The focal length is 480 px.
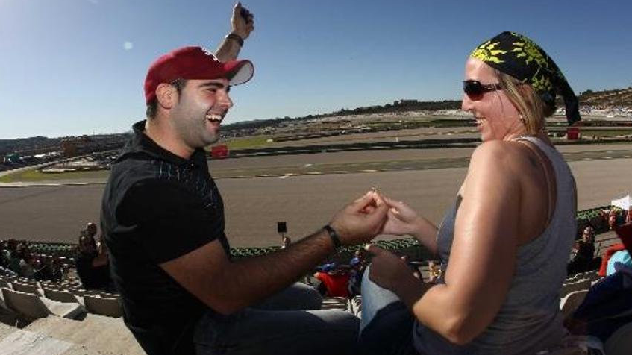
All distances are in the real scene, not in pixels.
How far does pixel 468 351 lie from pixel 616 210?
67.6 ft

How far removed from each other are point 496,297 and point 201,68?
1.75 meters

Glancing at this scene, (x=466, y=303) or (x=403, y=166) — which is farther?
(x=403, y=166)

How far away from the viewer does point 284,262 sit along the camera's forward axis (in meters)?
2.29

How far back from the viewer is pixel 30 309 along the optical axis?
216 inches

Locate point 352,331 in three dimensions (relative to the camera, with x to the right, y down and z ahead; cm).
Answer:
(19, 82, 254)

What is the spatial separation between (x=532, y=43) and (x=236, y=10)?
3.09 m

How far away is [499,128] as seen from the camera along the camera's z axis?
221 centimetres

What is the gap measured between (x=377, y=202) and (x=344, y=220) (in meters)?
0.28

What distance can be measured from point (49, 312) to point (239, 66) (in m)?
4.31

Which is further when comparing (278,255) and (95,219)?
(95,219)

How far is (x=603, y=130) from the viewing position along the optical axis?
7553 centimetres

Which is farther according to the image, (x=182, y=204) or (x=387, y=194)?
(x=387, y=194)

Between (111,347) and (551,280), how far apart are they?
3.84 m

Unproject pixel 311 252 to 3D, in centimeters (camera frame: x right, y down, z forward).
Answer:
(-2, 37, 237)

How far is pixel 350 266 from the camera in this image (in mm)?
13262

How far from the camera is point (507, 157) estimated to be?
1.70 metres

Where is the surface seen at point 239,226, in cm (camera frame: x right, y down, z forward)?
(-450, 289, 2819)

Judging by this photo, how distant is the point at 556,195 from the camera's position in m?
1.81

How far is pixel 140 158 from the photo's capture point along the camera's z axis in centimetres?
239

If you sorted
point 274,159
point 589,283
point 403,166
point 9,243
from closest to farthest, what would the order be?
point 589,283 → point 9,243 → point 403,166 → point 274,159

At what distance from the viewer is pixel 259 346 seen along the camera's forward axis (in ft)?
7.71

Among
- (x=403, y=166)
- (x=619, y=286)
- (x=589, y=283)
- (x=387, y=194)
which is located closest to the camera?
(x=619, y=286)
